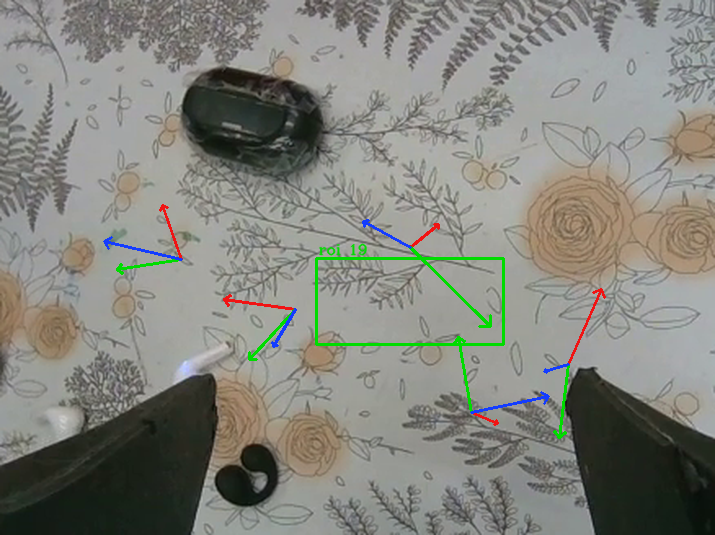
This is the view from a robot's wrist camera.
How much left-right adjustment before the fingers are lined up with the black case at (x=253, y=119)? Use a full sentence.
Compared with the fingertips, the black case at (x=253, y=119) sits off to the side by 6.0 cm to the left.
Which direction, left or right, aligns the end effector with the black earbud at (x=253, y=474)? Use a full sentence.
Compared with the jaws, the black earbud at (x=253, y=474) is off to the left.
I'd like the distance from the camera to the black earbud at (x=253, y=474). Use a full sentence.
The camera is separated from the black earbud at (x=253, y=474) by 27.6 cm.
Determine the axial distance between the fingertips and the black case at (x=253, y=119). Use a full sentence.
In the gripper's forward direction, the gap from the tips to the black case at (x=253, y=119) measures 15.1 cm.
